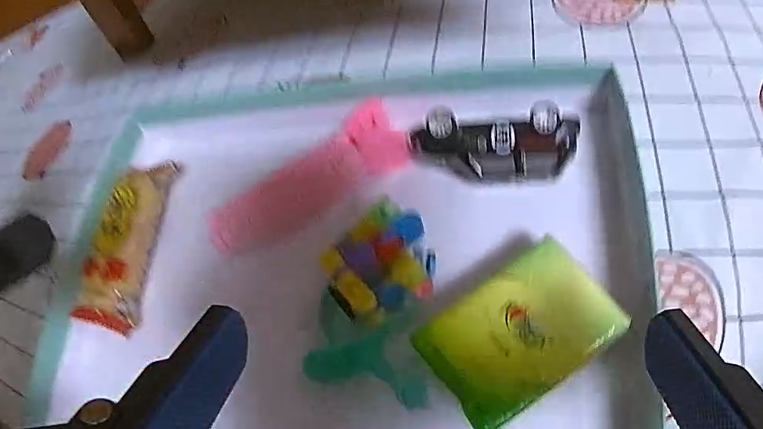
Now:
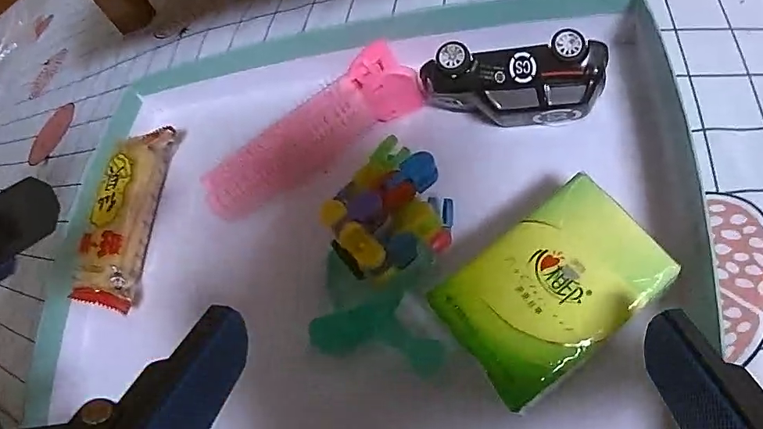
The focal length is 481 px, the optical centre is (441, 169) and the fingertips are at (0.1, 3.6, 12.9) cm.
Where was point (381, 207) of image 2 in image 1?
[374, 259]
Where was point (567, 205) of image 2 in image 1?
[535, 264]
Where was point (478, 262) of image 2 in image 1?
[456, 310]
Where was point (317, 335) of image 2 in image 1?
[311, 367]
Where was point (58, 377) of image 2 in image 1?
[57, 390]
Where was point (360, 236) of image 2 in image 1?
[354, 283]
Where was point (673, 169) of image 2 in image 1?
[630, 234]
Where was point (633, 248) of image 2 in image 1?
[590, 303]
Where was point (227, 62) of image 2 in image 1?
[226, 102]
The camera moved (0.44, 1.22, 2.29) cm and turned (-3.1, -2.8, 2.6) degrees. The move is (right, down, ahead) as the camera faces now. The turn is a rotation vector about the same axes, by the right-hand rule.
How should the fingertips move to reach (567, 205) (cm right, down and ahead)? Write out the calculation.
Same point in image 1: (535, 264)
Lens distortion: small
With the camera's turn undone = (535, 264) rotated by (3.1, 2.8, -2.6) degrees = (562, 233)
Disparity in y = 233 - 205 = 28 px
Pixels from centre = 233 - 169 = 64 px
Depth = (focal length * move down - pixels from centre * move ahead) / disparity = (481 * 1.22 - 64 * 2.29) / 28 = (586.82 - 146.56) / 28 = 440.26 / 28 = 15.7 cm
Right of the camera = (x - centre x) * depth / focal length = (567 - 441) * 15.7 / 481 = 4.1 cm
Down from the camera = (y - centre y) * depth / focal length = (205 - 169) * 15.7 / 481 = 1.2 cm
From the fingertips = (right, down, depth) - fingertips = (4.1, 1.2, 15.7) - (0.1, 3.6, 12.9) = (4.0, -2.4, 2.8) cm
Would the fingertips close on that exact spot? no
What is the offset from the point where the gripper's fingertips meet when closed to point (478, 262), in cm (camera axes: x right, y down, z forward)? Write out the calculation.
Same point in image 1: (456, 310)
Lens distortion: too large to triangulate
Estimated depth ~ 14.7 cm
Right of the camera = (x - centre x) * depth / focal length = (478 - 441) * 14.7 / 481 = 1.1 cm
Down from the camera = (y - centre y) * depth / focal length = (262 - 169) * 14.7 / 481 = 2.8 cm
From the fingertips = (right, down, depth) - fingertips = (1.1, 2.8, 14.7) - (0.1, 3.6, 12.9) = (1.0, -0.8, 1.8) cm
Would the fingertips close on that exact spot? no
